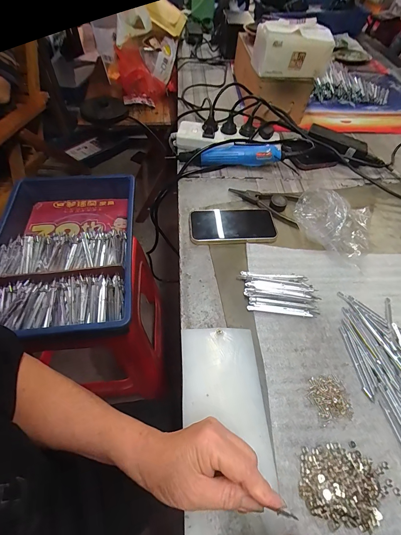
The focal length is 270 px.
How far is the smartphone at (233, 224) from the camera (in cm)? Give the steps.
Opposite edges: (189, 226), (275, 226)
Actual span across the line of sight ≈ 15.1 cm
Apparent span = 275 − 189 = 86 px
Distance = focal length × actual span / apparent span = 270 × 15.1 / 86 = 47.4 cm
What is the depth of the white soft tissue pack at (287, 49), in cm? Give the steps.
Opposite edges: (252, 49), (333, 49)
Actual span across the line of sight ≈ 17.5 cm
Apparent span = 333 − 252 = 81 px
Distance = focal length × actual span / apparent span = 270 × 17.5 / 81 = 58.3 cm
